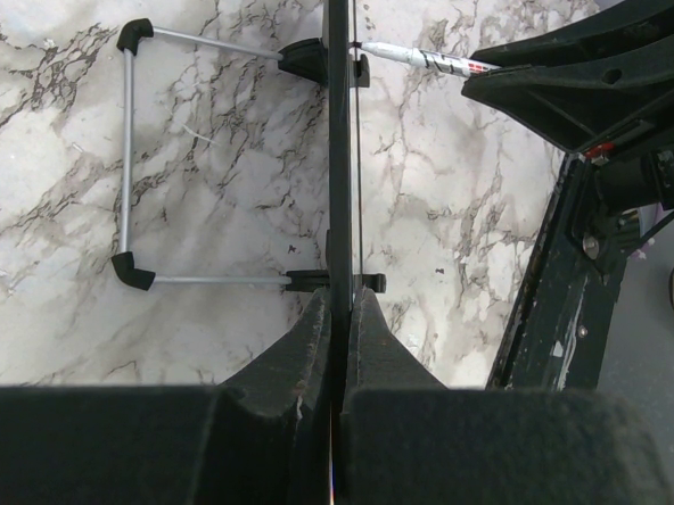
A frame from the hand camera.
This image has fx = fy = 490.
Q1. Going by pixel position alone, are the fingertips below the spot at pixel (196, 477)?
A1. No.

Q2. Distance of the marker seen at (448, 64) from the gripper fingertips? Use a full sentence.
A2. The marker seen at (448, 64) sits 18.5 cm from the gripper's fingertips.

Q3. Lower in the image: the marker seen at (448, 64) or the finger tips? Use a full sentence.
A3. The finger tips are lower in the image.

